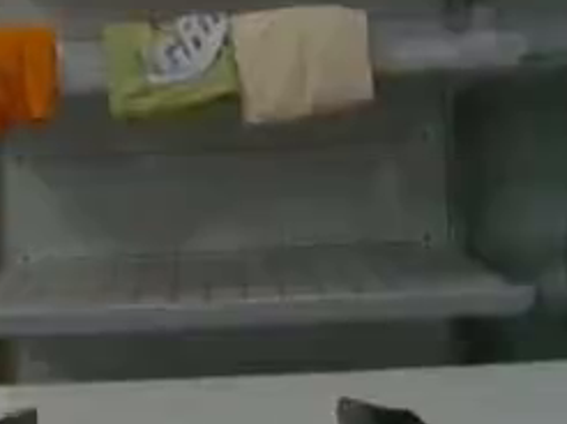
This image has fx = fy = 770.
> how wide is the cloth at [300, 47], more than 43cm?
No.
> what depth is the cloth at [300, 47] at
Approximately 1096mm.
